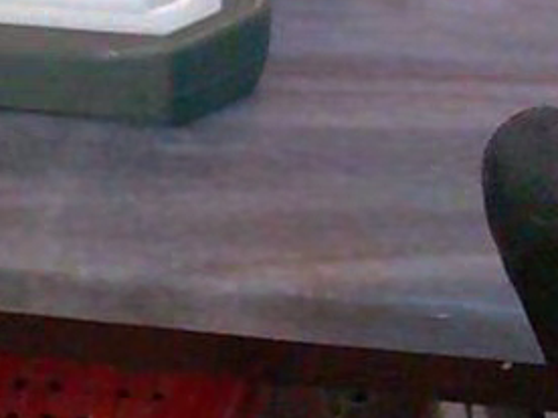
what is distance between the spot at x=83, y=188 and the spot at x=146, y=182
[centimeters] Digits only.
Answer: 1.3
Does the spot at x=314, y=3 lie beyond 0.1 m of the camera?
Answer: yes
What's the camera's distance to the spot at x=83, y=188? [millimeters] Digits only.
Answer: 163
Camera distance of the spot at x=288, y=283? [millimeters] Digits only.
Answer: 156
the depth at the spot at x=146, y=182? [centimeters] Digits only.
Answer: 16.7
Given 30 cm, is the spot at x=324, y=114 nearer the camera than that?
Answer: yes
